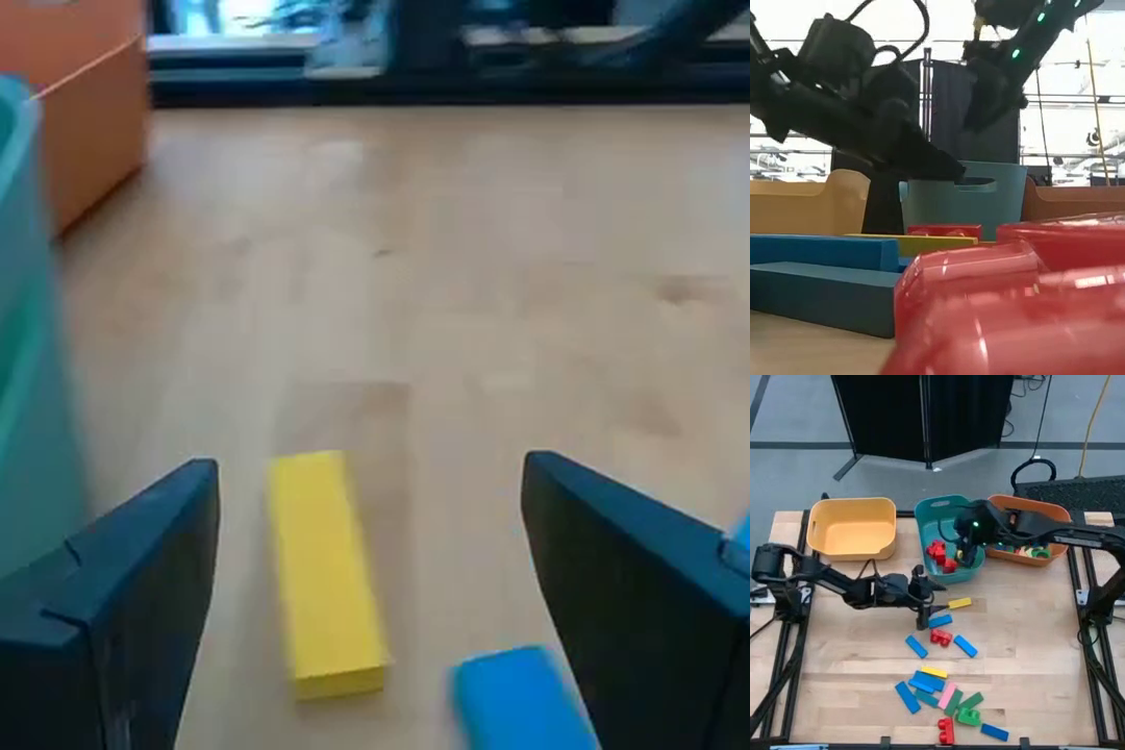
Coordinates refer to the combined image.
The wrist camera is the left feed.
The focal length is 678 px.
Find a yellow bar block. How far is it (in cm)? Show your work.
Location: (321, 567)
Opposite edges: (307, 452), (343, 696)
Apparent size = sqrt((343 - 307)**2 + (696 - 452)**2) = 247 px
Real size ~ 7.2 cm
Distance = focal length * real size / apparent size = 678 * 7.2 / 247 = 19.8 cm
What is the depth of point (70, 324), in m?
0.296
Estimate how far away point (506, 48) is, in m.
0.457
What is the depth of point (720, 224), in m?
0.329
